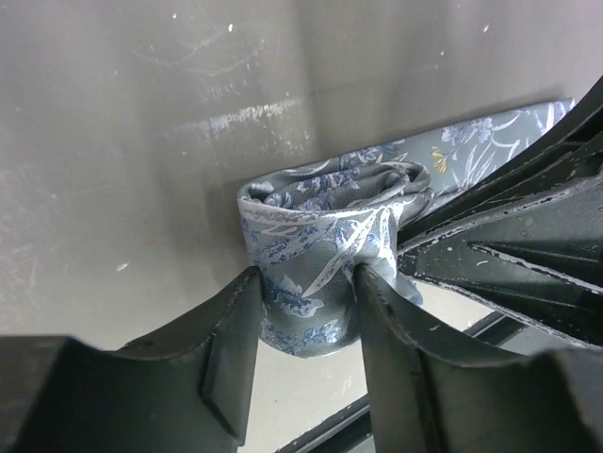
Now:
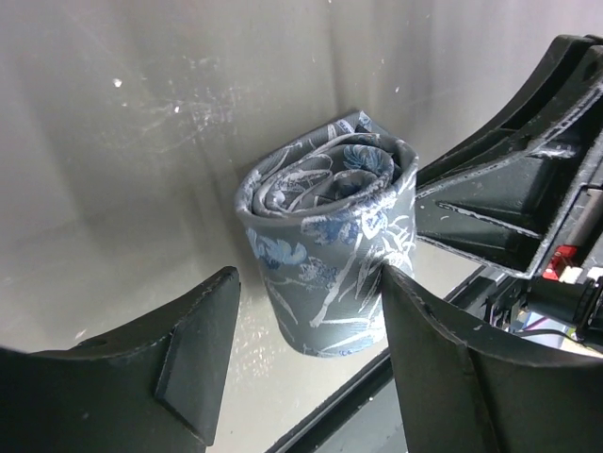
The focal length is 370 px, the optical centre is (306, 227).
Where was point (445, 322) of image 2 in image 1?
on the gripper
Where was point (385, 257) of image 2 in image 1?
moved
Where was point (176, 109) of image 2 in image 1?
[230, 28]
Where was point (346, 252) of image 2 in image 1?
moved
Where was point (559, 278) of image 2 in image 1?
out of view
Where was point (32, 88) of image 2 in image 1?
out of view
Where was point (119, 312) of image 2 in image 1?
[162, 249]
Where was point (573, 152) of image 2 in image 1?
out of view
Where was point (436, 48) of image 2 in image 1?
out of view
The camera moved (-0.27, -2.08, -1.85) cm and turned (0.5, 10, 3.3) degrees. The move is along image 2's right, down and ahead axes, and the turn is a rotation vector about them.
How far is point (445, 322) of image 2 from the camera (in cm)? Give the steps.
Match in image 1: it moves with the camera, so can't triangulate
Depth by eye ≈ 8.8 cm
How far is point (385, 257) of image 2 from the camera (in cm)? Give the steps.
Match in image 1: it moved, so can't triangulate
Depth by eye ≈ 13.9 cm
